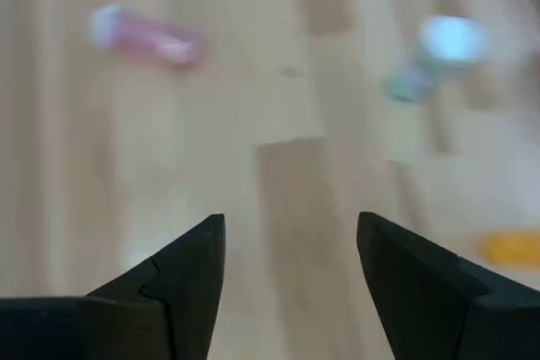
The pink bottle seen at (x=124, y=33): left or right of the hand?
left

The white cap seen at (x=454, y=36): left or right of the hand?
right

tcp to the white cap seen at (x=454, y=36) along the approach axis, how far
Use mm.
100 mm

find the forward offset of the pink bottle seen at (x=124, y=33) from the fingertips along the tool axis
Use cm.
16.5 cm

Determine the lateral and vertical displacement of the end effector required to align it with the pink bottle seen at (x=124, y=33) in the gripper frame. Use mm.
left 105 mm, up 61 mm

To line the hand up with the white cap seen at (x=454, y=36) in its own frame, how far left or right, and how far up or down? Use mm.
right 93 mm, up 58 mm

